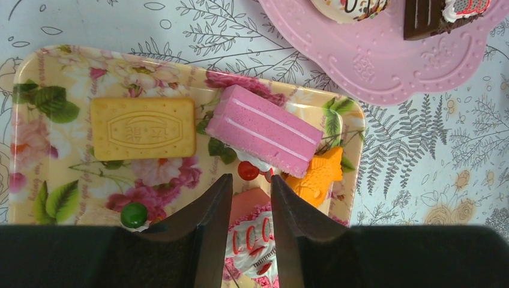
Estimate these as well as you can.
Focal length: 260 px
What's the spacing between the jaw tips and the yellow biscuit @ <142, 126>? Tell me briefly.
About 7.0 cm.
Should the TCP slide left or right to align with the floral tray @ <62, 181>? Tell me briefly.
Going by the photo, left.
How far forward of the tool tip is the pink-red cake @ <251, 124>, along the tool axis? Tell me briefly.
2.4 cm forward.
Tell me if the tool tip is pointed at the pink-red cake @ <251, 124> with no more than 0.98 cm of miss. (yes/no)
no
